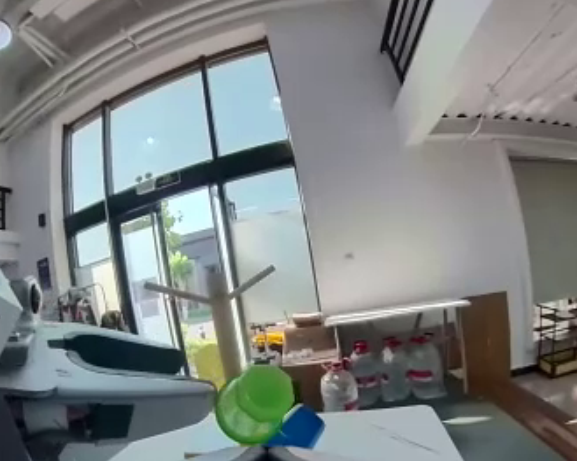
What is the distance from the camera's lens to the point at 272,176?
10.437 feet

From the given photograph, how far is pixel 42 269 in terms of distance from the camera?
117.54 inches

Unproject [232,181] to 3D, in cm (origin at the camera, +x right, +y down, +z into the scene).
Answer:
(-65.9, -60.1, 323.3)

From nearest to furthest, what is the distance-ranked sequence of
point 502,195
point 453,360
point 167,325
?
1. point 453,360
2. point 502,195
3. point 167,325

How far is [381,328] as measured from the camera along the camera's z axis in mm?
2109

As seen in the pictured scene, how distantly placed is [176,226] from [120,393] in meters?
3.386

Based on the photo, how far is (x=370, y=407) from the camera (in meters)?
1.778

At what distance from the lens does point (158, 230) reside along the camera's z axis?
3.174 m

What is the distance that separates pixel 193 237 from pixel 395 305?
2417 mm

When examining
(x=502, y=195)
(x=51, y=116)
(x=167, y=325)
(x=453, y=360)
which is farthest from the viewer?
(x=51, y=116)

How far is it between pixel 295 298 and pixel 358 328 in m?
0.911

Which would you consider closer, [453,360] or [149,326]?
[453,360]

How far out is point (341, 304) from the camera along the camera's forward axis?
2590 millimetres

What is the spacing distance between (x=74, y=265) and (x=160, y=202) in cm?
168.5

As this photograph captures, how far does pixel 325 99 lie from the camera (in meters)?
3.010

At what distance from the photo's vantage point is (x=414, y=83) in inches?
88.09

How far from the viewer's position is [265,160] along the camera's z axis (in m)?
3.171

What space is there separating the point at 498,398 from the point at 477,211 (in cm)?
184.6

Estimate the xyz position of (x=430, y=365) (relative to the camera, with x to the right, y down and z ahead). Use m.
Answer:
(1.161, 0.999, 1.792)

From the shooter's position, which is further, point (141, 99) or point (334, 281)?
point (141, 99)

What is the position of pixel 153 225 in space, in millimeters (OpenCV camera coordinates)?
(-1698, -133, 3202)

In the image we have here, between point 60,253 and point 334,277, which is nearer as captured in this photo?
point 334,277

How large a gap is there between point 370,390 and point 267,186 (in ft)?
7.864
